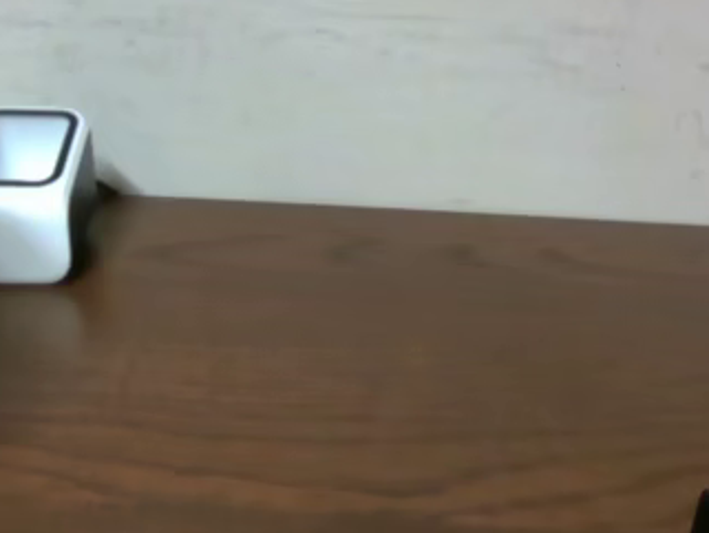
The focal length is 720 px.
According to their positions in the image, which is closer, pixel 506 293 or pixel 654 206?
pixel 506 293

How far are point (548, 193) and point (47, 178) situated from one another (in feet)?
1.255

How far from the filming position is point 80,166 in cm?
47.2

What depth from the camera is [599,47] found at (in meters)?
0.544

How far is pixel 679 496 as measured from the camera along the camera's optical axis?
339 millimetres

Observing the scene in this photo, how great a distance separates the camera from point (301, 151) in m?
0.578

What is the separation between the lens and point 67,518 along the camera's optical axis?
11.69 inches

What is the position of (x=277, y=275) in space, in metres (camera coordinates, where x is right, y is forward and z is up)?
(-0.055, 0.499, -0.007)

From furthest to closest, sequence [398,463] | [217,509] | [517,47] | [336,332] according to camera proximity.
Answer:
[517,47]
[336,332]
[398,463]
[217,509]

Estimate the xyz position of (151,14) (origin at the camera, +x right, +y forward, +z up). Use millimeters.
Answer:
(-150, 527, 184)

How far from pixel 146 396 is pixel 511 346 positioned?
0.218 m

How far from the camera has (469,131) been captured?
571mm

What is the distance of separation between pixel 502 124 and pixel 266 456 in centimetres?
34.3

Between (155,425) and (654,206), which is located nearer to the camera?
(155,425)

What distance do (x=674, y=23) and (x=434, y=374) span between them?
0.324 m

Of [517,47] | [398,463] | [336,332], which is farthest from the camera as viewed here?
[517,47]

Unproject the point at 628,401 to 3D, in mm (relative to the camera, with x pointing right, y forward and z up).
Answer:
(150, 400, -75)

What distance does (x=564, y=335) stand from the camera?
456 millimetres

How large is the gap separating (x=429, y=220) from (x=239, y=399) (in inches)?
10.74

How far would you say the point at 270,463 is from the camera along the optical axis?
1.101 feet

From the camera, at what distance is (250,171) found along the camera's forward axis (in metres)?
0.585

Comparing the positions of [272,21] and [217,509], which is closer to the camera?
[217,509]

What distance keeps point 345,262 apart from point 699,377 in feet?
0.783
